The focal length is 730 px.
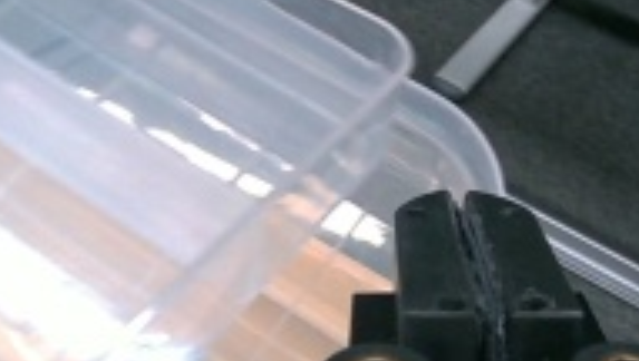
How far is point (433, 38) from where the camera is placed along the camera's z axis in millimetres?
1447

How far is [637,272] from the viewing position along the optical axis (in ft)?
3.763

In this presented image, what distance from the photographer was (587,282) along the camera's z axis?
1.130 metres

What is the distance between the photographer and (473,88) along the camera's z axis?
4.408ft

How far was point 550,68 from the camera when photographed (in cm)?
143.0

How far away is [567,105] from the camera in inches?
54.02

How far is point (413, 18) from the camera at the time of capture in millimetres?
1479
